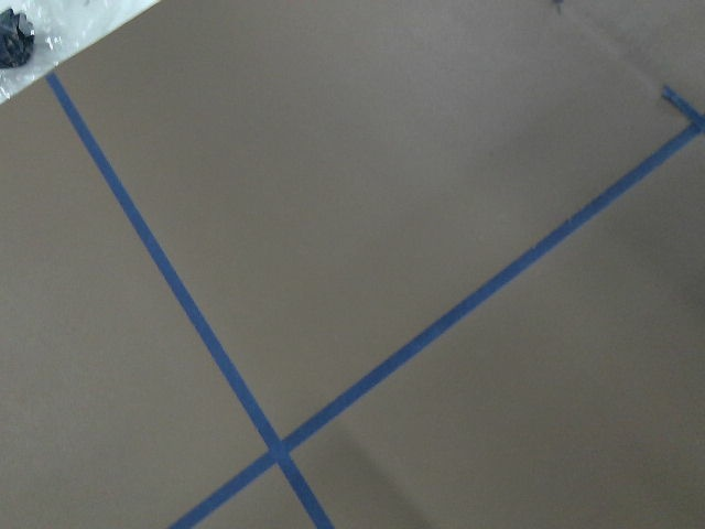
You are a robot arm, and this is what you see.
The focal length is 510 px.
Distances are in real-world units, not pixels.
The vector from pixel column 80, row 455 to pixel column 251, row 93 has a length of 32 centimetres.
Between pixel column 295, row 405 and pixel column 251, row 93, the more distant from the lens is pixel column 251, row 93.
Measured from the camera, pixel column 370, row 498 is 34 centimetres away.
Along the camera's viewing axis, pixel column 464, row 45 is 44 centimetres out.
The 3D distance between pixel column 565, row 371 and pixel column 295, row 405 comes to 19 centimetres.
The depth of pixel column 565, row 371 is 35 centimetres.
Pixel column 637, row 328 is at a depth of 35 centimetres.
